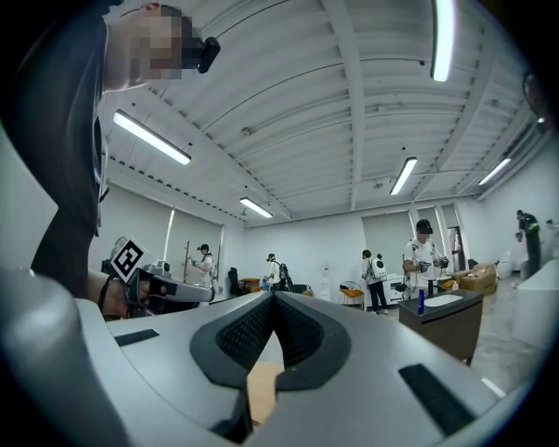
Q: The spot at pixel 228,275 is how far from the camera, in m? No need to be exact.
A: From the lens, the spot at pixel 228,275 is about 3.8 m away.
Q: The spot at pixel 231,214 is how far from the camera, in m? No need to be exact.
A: From the lens, the spot at pixel 231,214 is about 4.1 m away.
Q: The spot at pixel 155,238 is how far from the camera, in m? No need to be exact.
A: From the lens, the spot at pixel 155,238 is about 2.3 m away.
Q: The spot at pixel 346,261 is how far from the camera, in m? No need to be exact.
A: From the lens, the spot at pixel 346,261 is about 3.2 m away.
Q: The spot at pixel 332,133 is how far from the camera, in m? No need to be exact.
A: From the lens, the spot at pixel 332,133 is about 1.4 m away.
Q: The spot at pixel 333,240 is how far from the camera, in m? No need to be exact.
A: From the lens, the spot at pixel 333,240 is about 3.5 m away.
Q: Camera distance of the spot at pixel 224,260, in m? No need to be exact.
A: The distance between the lens and the spot at pixel 224,260 is 3.8 m.
